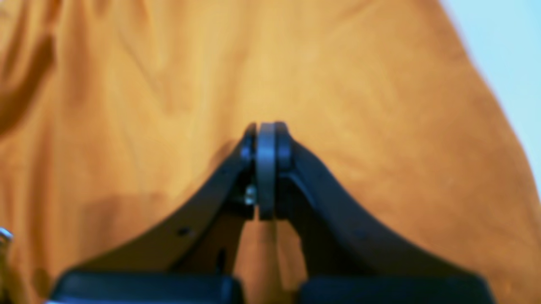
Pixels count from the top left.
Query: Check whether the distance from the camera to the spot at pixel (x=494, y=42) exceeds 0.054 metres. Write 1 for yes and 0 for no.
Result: 1
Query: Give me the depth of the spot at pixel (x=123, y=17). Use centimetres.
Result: Depth: 16.6 centimetres.
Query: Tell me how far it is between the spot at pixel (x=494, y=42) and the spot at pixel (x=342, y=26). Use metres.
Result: That's roughly 0.089 metres.
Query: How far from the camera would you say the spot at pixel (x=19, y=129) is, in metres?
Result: Looks like 0.162 metres.
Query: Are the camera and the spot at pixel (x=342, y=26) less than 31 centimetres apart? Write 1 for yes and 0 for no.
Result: 1
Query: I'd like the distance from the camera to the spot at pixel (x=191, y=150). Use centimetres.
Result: Depth: 14.5 centimetres.
